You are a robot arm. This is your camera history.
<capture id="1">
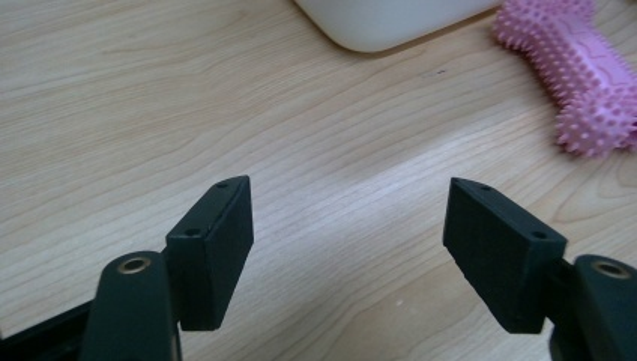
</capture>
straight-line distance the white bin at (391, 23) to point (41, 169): 21 cm.
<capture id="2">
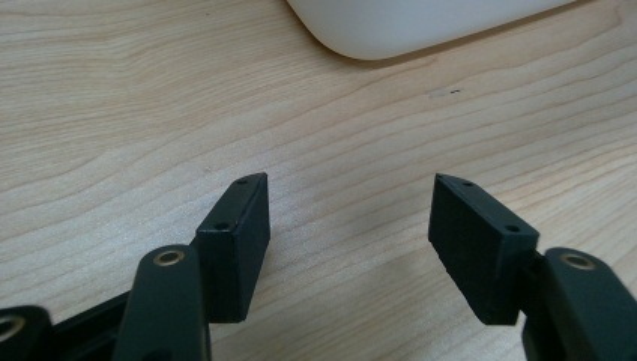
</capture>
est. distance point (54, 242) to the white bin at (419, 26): 16 cm.
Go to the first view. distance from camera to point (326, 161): 17 cm.
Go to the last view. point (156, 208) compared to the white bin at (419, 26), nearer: Point (156, 208).
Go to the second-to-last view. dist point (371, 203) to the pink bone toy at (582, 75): 13 cm.
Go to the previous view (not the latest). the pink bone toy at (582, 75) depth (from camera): 17 cm.
